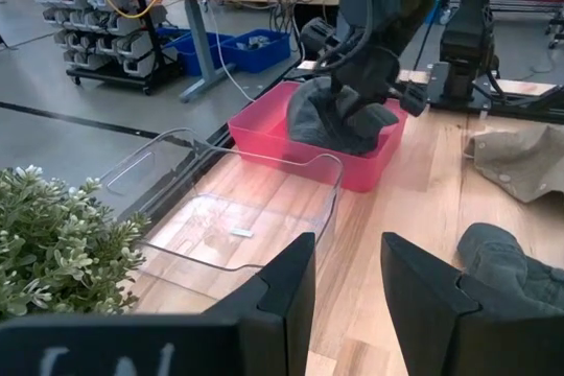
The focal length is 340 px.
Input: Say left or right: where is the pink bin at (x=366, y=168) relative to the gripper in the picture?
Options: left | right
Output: right
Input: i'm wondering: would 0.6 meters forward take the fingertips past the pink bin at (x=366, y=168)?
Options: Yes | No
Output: Yes
